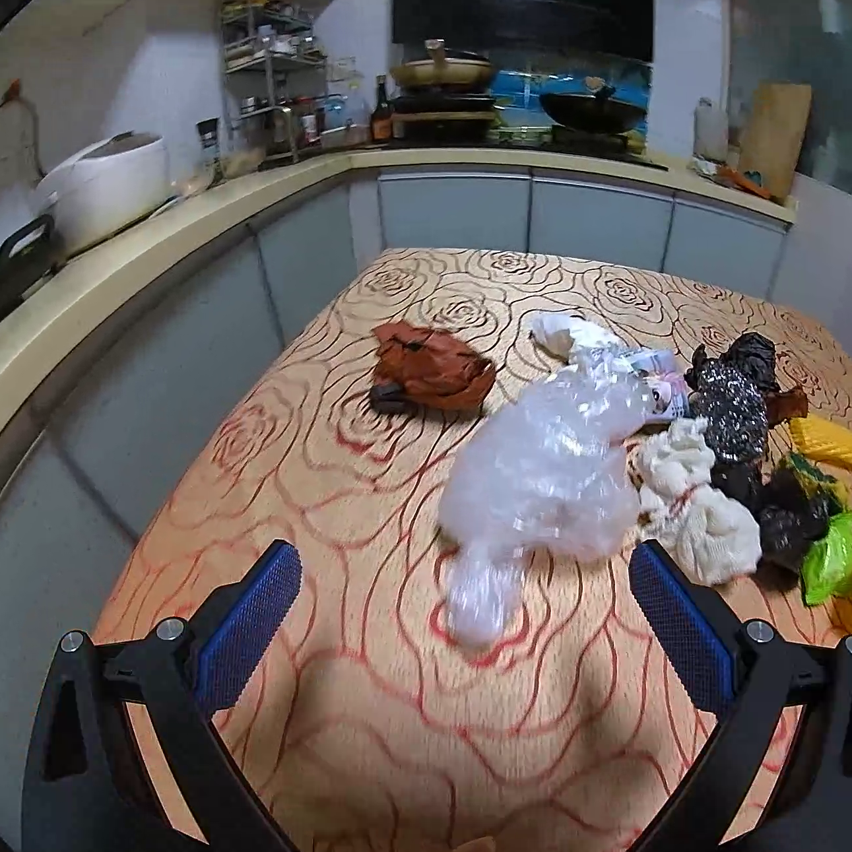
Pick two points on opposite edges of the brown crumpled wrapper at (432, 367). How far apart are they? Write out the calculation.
Real size ≈ 7.5 cm
Endpoints: (377, 355), (493, 382)
Size in the image = √((493 − 377)² + (382 − 355)²) = 119 px
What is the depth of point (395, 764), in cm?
11.8
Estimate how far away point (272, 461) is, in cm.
23.6
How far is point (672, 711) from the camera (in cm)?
12.7
